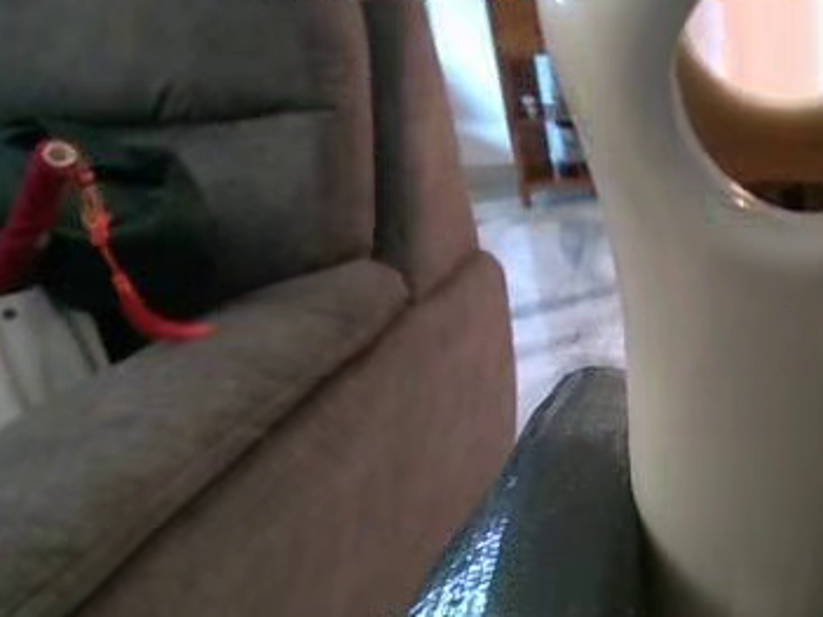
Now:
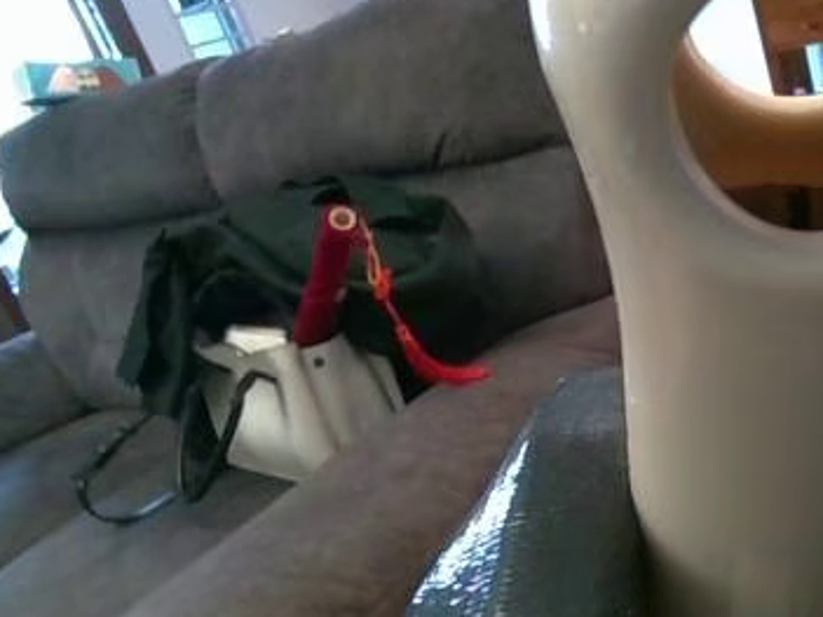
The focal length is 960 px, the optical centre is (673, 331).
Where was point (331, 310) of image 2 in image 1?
[31, 257]
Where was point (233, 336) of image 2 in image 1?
out of view
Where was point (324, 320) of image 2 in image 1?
[23, 266]
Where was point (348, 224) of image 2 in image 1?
[65, 160]
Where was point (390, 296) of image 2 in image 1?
[107, 244]
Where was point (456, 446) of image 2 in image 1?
[179, 399]
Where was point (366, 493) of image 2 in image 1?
[76, 444]
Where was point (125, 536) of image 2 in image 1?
out of view
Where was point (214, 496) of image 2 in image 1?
out of view
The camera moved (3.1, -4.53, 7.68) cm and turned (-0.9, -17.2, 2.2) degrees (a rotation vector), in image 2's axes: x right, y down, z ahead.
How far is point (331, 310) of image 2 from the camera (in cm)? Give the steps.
In image 1: (31, 257)
Lens distortion: small
Corrected for the turn = (31, 257) rotated by (0.9, 17.2, -2.2) degrees = (385, 269)
Parallax in x = 385 - 331 = 54 px
Pixels from centre = 385 - 673 = -288 px
Depth = (focal length · move right - pixels from centre · move ahead) / parallax = (960 · 3.1 - (-288) · 7.68) / 54 = (2976 - (-2211.84)) / 54 = 5187.84 / 54 = 96.1 cm
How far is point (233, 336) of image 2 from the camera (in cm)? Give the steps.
In image 1: out of view, so can't triangulate
Estimated depth ≈ 104.9 cm
